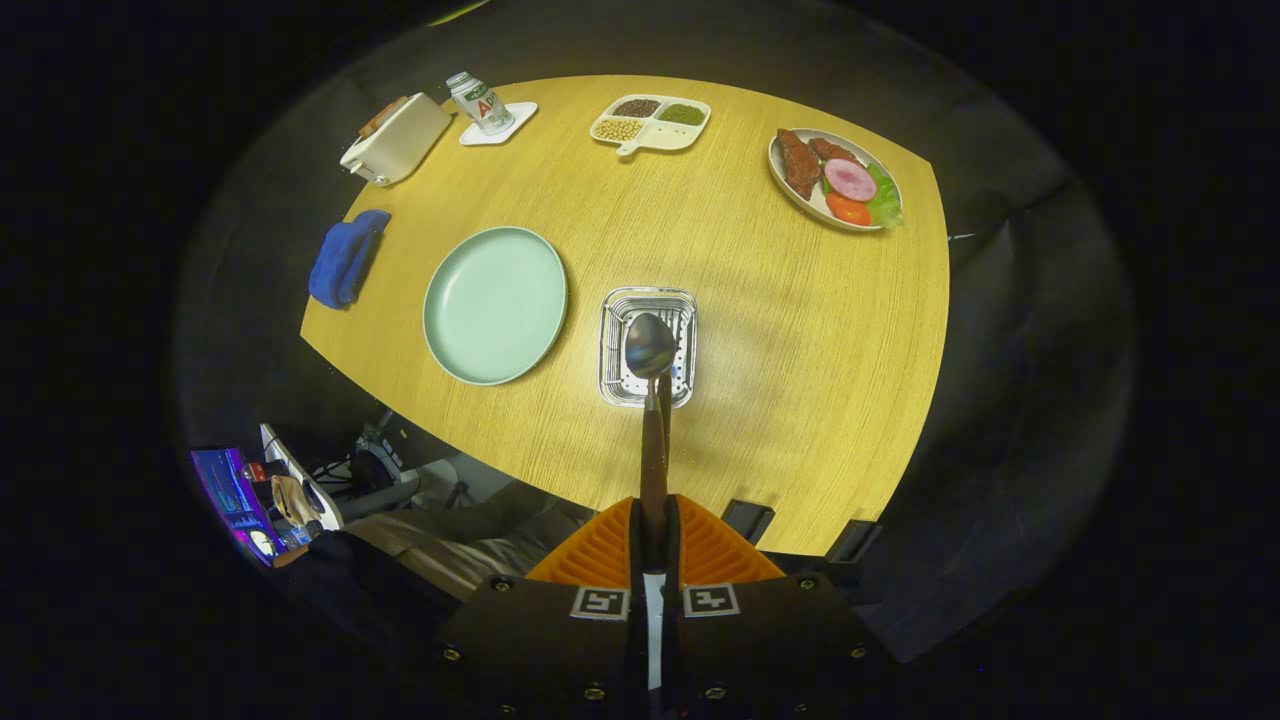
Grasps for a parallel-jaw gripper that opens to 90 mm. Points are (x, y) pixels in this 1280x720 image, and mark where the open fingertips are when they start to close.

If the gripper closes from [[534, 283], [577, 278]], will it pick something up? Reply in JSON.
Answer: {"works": true}

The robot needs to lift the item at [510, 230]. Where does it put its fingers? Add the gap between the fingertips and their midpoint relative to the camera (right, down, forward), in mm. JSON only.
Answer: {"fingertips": [[521, 286], [584, 282]], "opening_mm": 79, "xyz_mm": [-109, -117, 350]}

